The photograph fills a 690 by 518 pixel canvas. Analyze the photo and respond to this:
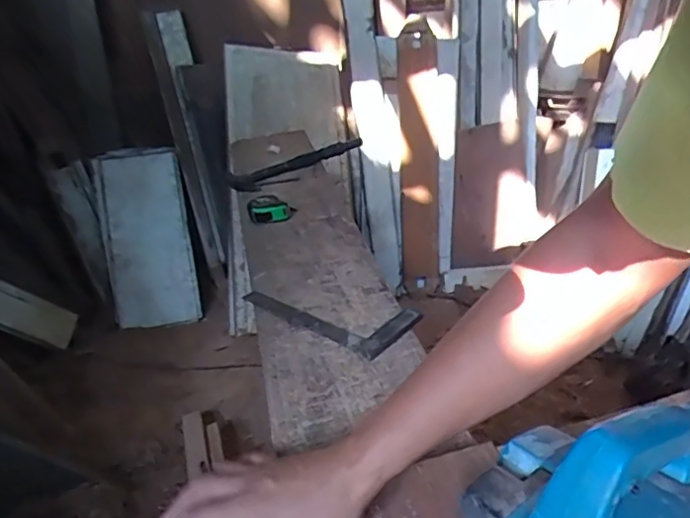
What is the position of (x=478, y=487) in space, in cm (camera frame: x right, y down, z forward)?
(9.4, 16.1, 40.2)

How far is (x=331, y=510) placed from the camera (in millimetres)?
421

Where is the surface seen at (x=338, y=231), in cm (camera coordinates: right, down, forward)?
(-1.1, -4.8, 100.6)

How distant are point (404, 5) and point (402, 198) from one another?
65.7cm

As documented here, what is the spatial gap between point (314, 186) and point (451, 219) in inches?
38.05

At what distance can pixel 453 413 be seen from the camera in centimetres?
44.2

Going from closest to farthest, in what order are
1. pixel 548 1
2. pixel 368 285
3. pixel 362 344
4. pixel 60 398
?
pixel 362 344 → pixel 368 285 → pixel 60 398 → pixel 548 1

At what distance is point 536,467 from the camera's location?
42.5cm

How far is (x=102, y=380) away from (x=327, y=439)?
44.38 inches

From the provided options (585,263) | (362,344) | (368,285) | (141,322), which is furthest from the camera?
(141,322)

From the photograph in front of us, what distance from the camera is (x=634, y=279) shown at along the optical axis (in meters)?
0.405

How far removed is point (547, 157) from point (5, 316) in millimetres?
1939

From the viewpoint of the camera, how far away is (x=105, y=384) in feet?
5.003

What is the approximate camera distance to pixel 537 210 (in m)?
2.158

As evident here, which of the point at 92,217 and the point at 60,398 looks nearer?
the point at 60,398

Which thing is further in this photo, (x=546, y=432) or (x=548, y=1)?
(x=548, y=1)

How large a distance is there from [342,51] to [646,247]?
1732mm

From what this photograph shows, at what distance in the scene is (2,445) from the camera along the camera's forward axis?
3.373 ft

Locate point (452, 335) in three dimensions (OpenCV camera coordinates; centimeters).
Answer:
(8.7, 6.2, 46.6)

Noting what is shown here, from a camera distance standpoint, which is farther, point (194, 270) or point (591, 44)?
point (591, 44)

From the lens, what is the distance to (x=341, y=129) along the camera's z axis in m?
2.010

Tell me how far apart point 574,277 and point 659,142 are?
128 millimetres

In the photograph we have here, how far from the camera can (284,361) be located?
724mm
